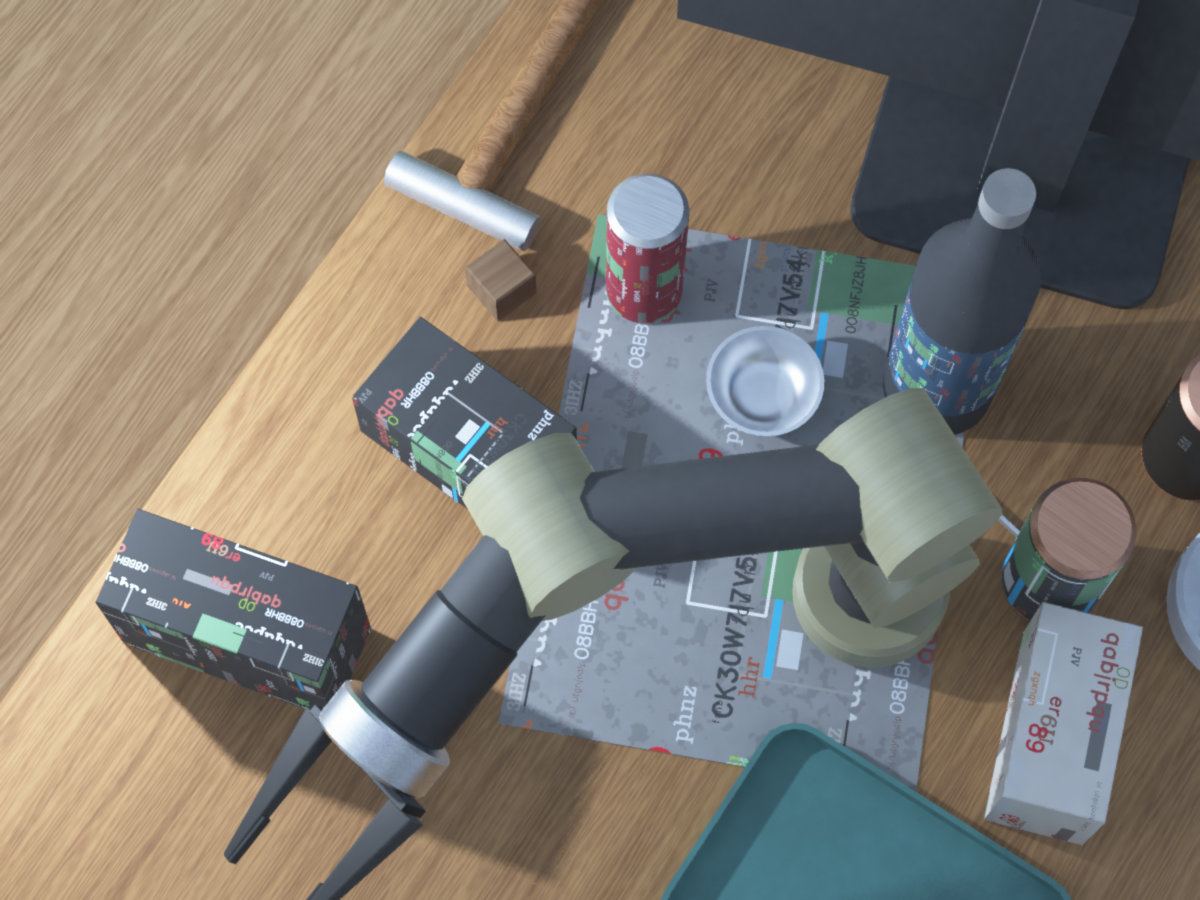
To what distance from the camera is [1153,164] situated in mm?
1706

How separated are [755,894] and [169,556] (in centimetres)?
42.7

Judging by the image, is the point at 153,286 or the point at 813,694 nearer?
the point at 813,694

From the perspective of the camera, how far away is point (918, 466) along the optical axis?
4.445 ft

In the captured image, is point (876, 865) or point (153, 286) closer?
point (876, 865)

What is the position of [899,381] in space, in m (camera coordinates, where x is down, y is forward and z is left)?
(-0.045, 1.603, -0.198)

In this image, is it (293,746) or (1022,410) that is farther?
(1022,410)

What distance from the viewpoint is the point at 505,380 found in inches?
62.44

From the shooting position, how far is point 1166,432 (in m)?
1.572

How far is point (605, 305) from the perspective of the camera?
66.05 inches

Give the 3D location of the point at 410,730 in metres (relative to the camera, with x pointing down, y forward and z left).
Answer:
(0.163, 1.410, 0.110)

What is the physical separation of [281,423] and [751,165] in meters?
0.378

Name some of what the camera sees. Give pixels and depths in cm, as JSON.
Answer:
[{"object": "hammer", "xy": [497, 141], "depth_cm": 169.3}, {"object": "box", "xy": [1064, 724], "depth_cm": 150.3}]

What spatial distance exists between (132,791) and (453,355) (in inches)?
13.79

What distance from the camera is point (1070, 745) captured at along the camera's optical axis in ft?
4.916

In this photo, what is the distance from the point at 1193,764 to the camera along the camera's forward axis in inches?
61.86

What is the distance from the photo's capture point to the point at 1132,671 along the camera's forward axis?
1514mm

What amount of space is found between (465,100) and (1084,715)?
24.31 inches
